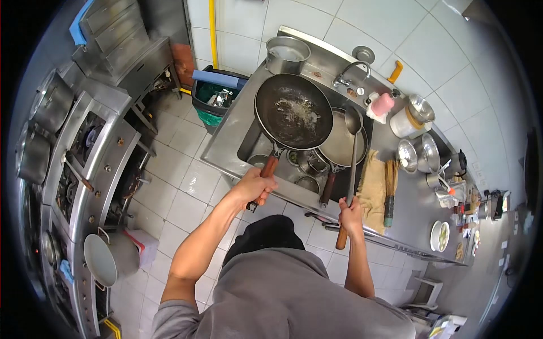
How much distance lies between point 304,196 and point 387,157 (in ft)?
1.568

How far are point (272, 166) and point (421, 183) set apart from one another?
37.61 inches

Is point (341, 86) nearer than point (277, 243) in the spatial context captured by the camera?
No

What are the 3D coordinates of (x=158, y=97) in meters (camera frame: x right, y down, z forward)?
(-1.217, -0.771, 1.421)

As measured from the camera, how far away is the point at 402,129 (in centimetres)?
68.9

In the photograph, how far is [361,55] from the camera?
59.4cm

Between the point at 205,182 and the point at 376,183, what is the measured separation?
4.025ft

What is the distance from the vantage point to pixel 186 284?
0.285 m

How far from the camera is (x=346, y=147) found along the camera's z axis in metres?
0.770

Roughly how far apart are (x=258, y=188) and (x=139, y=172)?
51.57 inches

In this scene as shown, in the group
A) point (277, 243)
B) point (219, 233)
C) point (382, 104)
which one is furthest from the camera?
point (382, 104)

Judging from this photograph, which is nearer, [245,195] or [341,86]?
[245,195]

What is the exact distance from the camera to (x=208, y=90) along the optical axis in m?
1.115

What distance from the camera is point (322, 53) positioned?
68.6 centimetres

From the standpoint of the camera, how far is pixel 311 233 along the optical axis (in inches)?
56.30

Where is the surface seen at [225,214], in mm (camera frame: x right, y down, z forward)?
(-102, 92, 352)

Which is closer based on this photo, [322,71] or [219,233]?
[219,233]

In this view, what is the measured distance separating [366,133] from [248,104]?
0.551 metres

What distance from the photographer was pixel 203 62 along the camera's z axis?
102.1 cm

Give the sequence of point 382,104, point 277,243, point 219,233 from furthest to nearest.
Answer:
1. point 382,104
2. point 277,243
3. point 219,233

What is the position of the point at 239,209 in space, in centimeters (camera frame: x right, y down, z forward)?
(-7.6, 8.6, 37.4)

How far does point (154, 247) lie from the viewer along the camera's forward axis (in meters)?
1.050

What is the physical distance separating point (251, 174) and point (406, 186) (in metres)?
0.914
